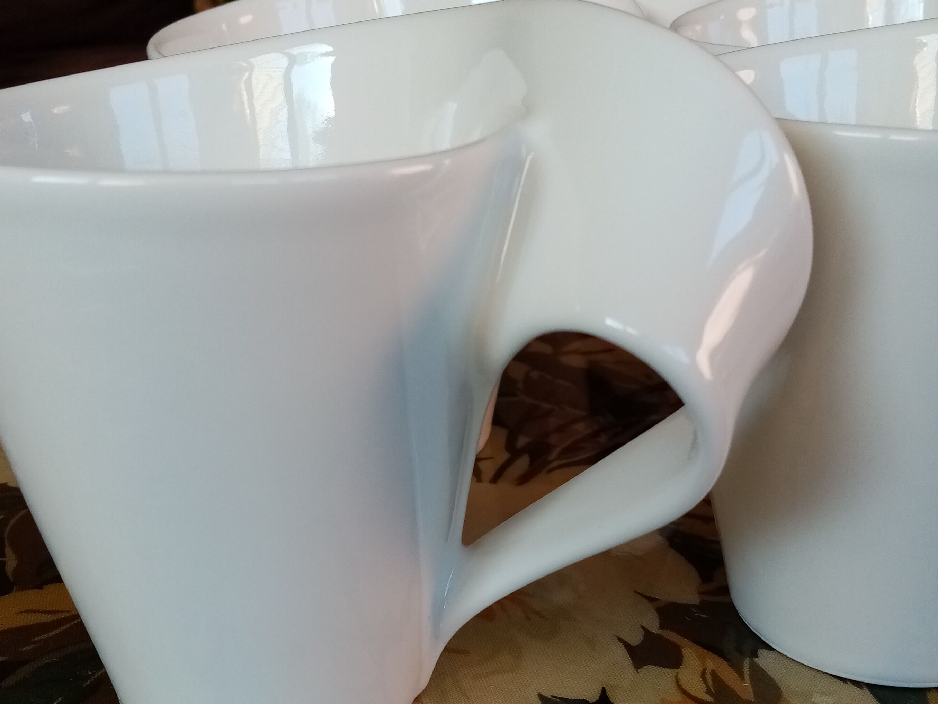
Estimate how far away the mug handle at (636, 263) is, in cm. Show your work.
Opposite edges: (547, 5), (461, 623)
Actual span ≈ 9.3 cm
Apparent span = sqrt((547 - 461)^2 + (623 - 5)^2) = 624 px
Focal length ≈ 1080 px
Depth = focal length * actual span / apparent span = 1080 * 9.3 / 624 = 16.1 cm
